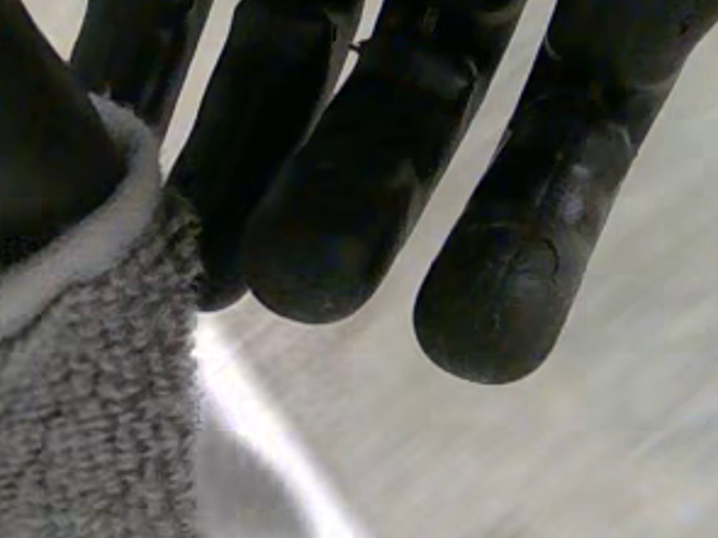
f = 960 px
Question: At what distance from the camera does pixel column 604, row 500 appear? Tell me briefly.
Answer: Pixel column 604, row 500 has a depth from the camera of 0.566m.

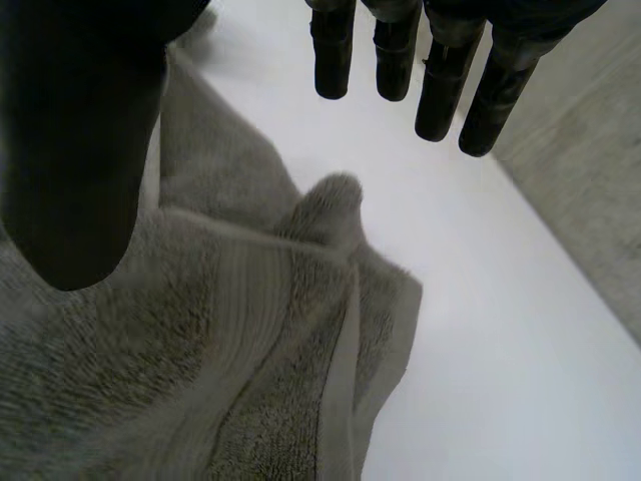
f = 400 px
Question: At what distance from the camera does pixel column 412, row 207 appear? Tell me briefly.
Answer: Pixel column 412, row 207 has a depth from the camera of 0.406m.

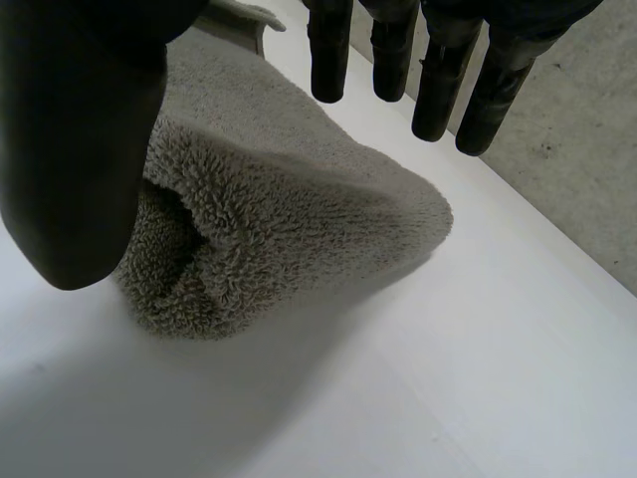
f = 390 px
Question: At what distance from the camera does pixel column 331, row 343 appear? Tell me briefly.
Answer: Pixel column 331, row 343 has a depth from the camera of 0.179m.

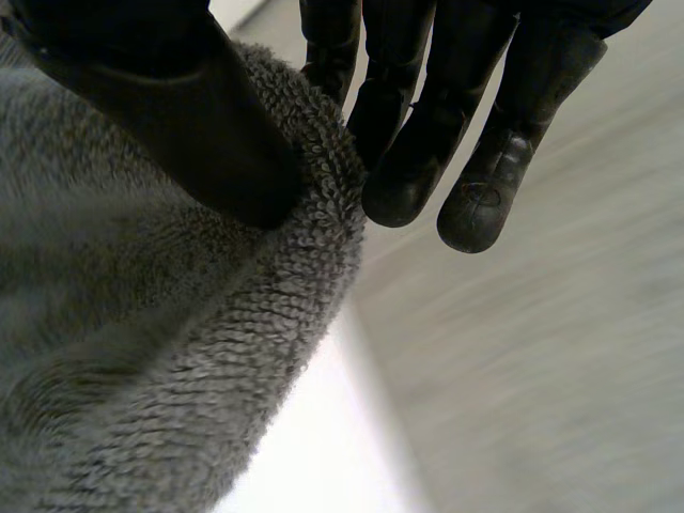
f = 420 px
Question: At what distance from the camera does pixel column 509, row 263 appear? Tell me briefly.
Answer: Pixel column 509, row 263 has a depth from the camera of 0.559m.

